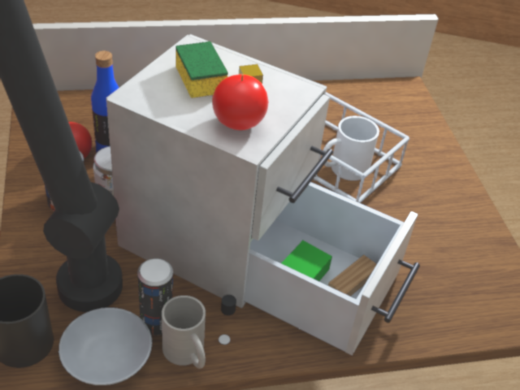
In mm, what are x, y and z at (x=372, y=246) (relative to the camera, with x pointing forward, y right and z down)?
(1284, 199, 91)

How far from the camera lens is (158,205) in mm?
1173

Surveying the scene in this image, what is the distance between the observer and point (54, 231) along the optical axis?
3.552ft

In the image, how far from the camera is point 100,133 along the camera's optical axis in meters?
1.42

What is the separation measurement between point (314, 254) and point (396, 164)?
1.183ft

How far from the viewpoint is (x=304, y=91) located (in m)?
1.14

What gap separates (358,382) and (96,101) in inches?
49.81

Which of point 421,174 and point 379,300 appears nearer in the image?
point 379,300

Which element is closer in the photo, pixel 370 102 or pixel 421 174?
pixel 421 174

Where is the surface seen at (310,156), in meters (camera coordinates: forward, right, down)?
(1.188, 0.083, -0.063)

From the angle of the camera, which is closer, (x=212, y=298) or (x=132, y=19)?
(x=212, y=298)

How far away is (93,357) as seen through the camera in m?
1.13

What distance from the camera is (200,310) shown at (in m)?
1.12

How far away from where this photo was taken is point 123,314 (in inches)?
45.89

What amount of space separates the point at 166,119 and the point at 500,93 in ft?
8.71

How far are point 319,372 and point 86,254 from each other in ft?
1.34

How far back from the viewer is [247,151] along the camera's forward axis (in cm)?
102.3
